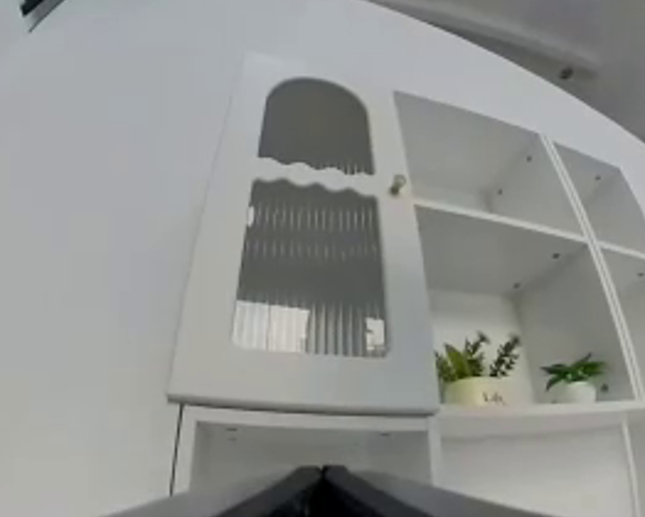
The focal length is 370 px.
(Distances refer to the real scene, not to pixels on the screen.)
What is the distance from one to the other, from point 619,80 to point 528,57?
1.276 m

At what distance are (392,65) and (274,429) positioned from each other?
55.39 inches

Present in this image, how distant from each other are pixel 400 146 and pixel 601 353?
0.507 meters

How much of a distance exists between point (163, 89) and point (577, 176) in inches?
48.45

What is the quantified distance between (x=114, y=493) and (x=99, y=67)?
4.372 ft

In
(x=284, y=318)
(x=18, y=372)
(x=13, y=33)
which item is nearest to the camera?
(x=284, y=318)

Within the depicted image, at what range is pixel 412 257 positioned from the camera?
1.609 ft

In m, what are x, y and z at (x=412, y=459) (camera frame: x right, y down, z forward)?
(0.110, 0.240, 0.404)

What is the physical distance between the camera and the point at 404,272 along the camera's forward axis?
0.474m

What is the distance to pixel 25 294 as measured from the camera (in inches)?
26.21

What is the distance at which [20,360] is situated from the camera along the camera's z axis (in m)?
0.591

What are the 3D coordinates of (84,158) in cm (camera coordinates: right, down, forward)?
(-63.7, -27.9, 89.0)

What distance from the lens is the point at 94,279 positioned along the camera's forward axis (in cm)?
70.9

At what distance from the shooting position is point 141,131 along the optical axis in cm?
96.6

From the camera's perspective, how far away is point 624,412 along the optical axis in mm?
486

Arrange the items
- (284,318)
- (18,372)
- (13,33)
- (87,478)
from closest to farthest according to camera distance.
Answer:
(284,318), (87,478), (18,372), (13,33)

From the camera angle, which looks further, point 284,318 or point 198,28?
point 198,28

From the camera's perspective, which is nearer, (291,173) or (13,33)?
(291,173)

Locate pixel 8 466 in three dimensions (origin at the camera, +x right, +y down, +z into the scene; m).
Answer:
(-0.567, 0.367, 0.484)

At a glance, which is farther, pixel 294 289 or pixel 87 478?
pixel 87 478

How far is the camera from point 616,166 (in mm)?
833

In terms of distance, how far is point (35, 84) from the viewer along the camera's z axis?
1.066 meters

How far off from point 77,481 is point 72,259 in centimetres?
46.3
